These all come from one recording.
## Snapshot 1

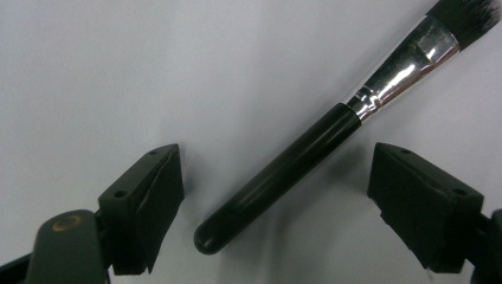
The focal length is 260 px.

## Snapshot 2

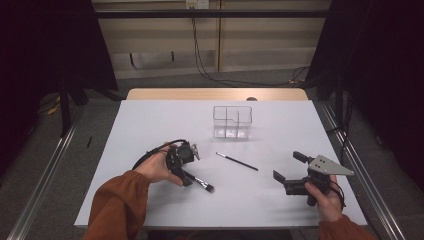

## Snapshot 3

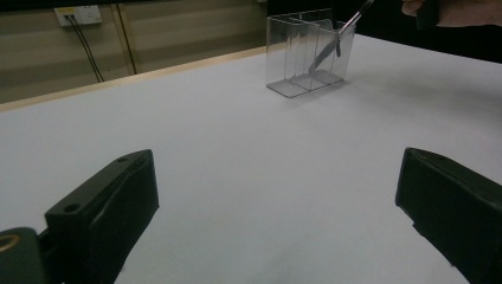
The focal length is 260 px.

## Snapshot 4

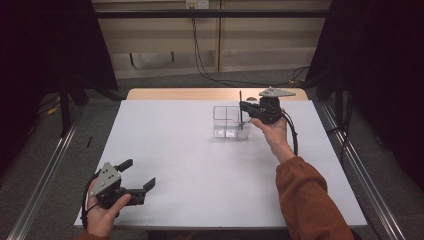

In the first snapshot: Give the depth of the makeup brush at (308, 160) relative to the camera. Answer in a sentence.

The depth at the makeup brush at (308, 160) is 92mm.

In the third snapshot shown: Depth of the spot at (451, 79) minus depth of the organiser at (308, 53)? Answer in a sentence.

Measured from the camera, the spot at (451, 79) sits behind the organiser at (308, 53) by 83mm.

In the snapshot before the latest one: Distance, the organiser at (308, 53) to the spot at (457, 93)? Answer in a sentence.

The estimated distance from the spot at (457, 93) to the organiser at (308, 53) is 244mm.

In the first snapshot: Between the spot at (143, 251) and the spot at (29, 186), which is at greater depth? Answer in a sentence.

Between the spot at (143, 251) and the spot at (29, 186), the greater distance from the camera belongs to the spot at (29, 186).

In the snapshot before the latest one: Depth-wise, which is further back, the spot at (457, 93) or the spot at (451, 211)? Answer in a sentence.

Given the spot at (457, 93) and the spot at (451, 211), the farther one from the lens is the spot at (457, 93).

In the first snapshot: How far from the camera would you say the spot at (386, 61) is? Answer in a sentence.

The spot at (386, 61) appears at a camera distance of 94mm.

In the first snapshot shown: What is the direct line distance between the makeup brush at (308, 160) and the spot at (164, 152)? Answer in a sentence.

The spot at (164, 152) lies at a distance from the makeup brush at (308, 160) of about 50mm.

